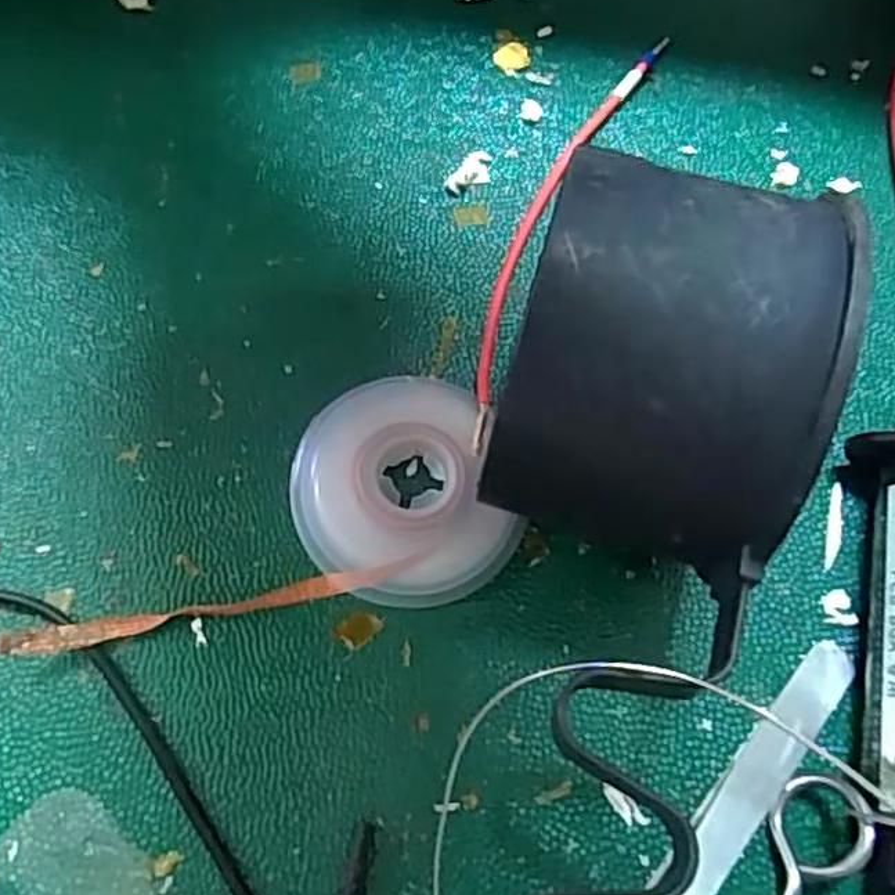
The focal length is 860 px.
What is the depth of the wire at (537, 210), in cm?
21.9
